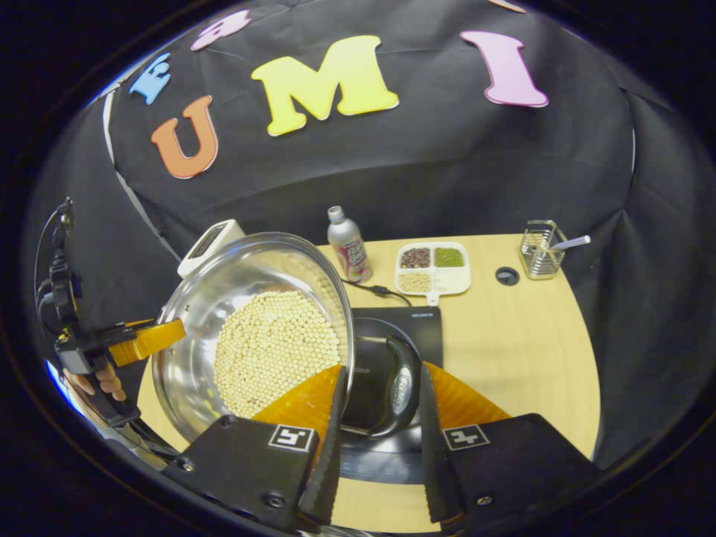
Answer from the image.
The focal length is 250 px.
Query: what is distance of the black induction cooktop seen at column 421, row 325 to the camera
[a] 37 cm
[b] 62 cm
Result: [a] 37 cm
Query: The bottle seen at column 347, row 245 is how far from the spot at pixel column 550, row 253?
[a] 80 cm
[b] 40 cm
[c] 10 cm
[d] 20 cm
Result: [b] 40 cm
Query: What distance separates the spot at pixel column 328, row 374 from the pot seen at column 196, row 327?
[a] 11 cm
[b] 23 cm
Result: [b] 23 cm
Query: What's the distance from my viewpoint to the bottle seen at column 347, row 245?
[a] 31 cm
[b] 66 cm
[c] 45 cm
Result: [c] 45 cm
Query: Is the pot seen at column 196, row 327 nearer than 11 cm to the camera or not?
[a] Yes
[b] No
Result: [b] No
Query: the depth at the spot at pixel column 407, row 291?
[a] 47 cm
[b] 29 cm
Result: [a] 47 cm
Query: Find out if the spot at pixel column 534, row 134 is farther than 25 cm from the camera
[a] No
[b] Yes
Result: [b] Yes
